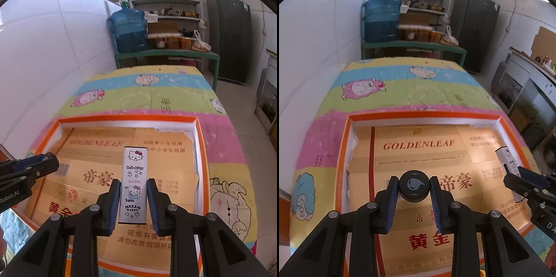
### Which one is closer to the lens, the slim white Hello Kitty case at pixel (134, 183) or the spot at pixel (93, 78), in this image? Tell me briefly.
The slim white Hello Kitty case at pixel (134, 183) is closer to the camera.

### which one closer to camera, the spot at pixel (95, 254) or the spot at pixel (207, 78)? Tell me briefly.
Looks like the spot at pixel (95, 254).

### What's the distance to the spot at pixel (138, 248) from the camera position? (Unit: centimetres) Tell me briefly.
Around 11.2 centimetres.

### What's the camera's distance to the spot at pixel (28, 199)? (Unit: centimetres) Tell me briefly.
That's 16.3 centimetres.

